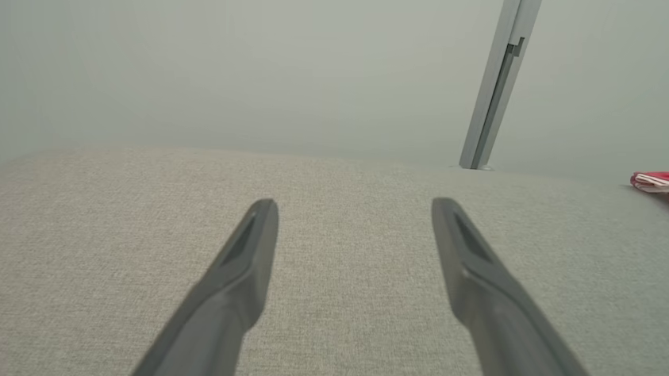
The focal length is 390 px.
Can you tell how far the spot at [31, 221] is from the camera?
About 12.4 in from the camera.
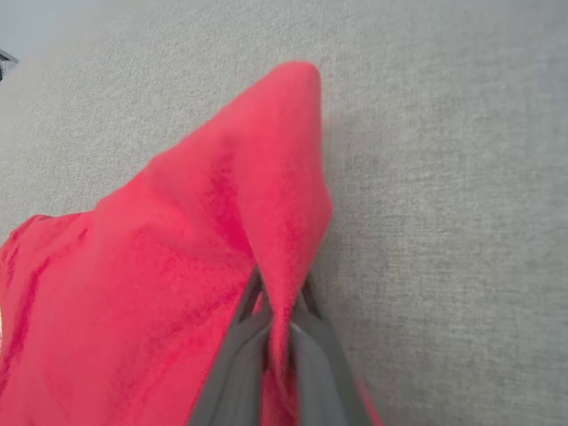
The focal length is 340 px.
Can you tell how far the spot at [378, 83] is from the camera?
About 5.3 in from the camera.
